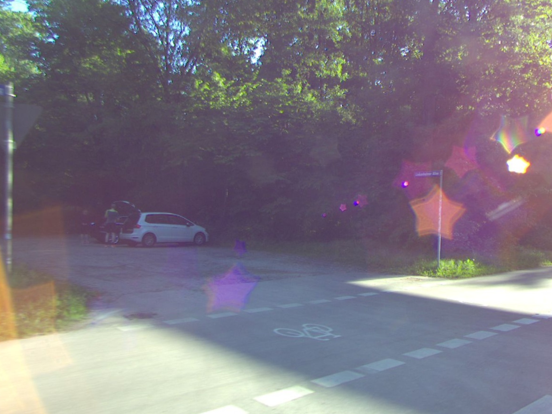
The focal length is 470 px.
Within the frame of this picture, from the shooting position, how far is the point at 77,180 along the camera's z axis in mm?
33734

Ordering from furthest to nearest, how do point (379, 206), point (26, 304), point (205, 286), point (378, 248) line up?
point (379, 206) → point (378, 248) → point (205, 286) → point (26, 304)

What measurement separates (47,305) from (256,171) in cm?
1813

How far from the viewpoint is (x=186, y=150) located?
883 inches

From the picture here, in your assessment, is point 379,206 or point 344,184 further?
point 344,184

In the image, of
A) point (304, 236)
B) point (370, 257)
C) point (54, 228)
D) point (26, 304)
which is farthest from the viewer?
point (54, 228)

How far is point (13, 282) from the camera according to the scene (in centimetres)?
829

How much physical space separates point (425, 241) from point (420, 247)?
4.28 ft

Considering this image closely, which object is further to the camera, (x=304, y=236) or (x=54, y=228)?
(x=54, y=228)

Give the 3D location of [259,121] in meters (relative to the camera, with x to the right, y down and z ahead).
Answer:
(-0.65, -3.44, 19.64)

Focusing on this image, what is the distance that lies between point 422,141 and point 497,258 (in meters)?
4.66

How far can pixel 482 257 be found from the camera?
14799 millimetres

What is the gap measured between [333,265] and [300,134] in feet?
35.4

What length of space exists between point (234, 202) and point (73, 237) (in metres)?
9.40

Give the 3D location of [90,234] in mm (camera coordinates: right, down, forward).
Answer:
(-9284, 1346, 24075)

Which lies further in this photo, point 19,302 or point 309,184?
point 309,184

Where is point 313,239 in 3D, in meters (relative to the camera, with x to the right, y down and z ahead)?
(1.63, 1.35, 20.12)

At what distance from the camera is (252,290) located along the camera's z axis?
9.80 m

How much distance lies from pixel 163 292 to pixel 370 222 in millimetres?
10820

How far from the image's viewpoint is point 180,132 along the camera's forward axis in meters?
23.3

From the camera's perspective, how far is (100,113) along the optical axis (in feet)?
101

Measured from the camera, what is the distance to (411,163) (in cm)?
1599

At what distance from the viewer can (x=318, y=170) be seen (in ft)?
69.2
